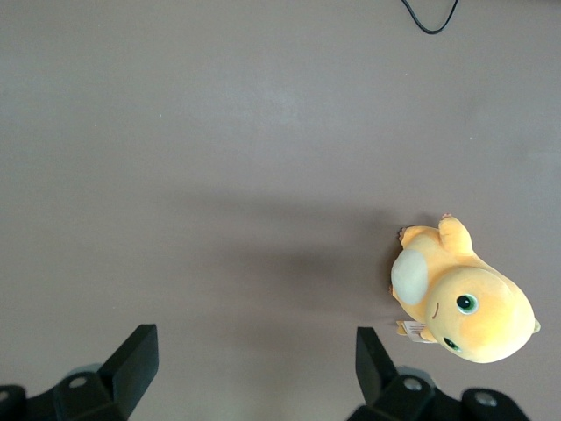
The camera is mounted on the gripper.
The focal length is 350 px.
Distance of the spot at (479, 103) from the lens?
Approx. 556 mm
Check: the spot at (163, 149) nearer than 1300 mm to camera? Yes or no?
Yes
What's the as-the-crow-flies distance from the spot at (163, 149) to the spot at (330, 61)?
Approx. 295 mm
Nearer to camera: the spot at (202, 23), or the spot at (280, 358)?
The spot at (202, 23)
